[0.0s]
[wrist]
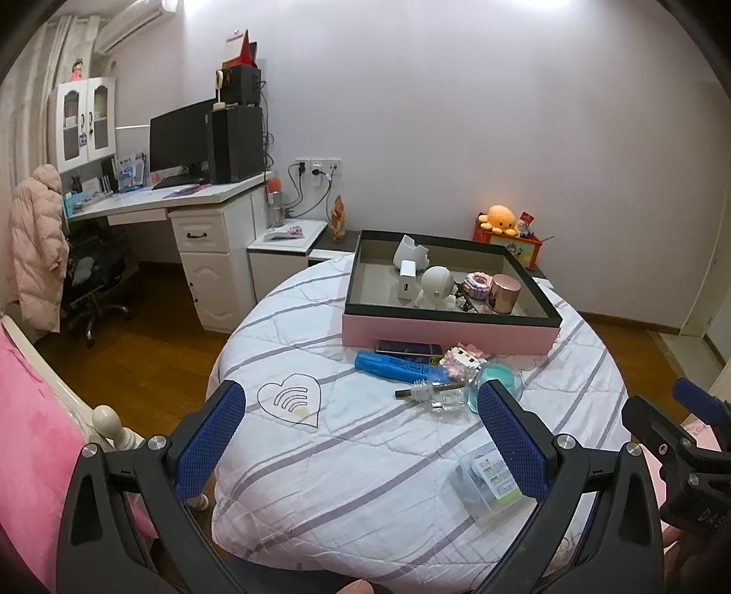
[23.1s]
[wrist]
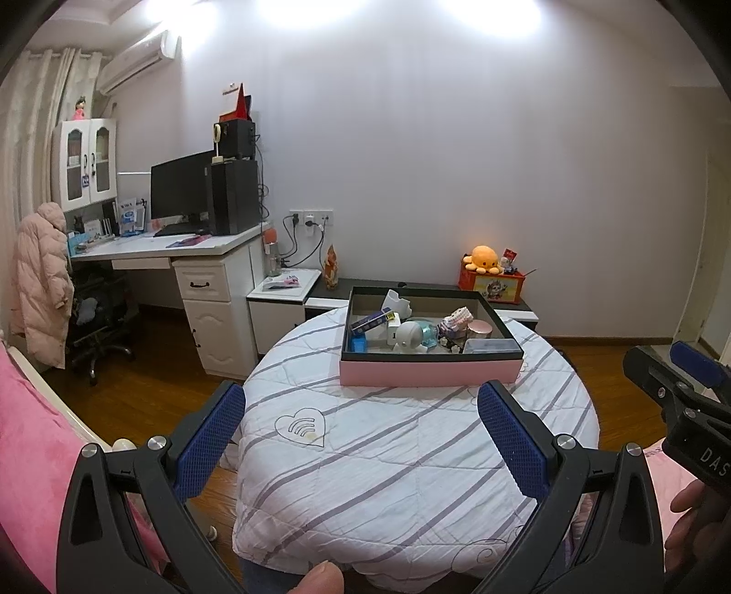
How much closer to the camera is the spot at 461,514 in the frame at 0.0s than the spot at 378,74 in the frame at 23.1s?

97.6 cm

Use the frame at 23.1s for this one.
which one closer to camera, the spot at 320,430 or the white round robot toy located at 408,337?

the spot at 320,430

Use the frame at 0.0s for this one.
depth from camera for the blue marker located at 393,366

29.1 cm

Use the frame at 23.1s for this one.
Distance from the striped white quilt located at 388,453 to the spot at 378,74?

162.2 cm

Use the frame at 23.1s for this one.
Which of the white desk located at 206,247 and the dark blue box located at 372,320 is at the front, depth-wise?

the dark blue box

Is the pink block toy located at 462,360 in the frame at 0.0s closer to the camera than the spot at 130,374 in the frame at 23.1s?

yep

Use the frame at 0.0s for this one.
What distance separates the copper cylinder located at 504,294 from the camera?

35.9 cm

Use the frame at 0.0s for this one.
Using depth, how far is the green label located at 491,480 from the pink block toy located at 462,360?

14.3 cm

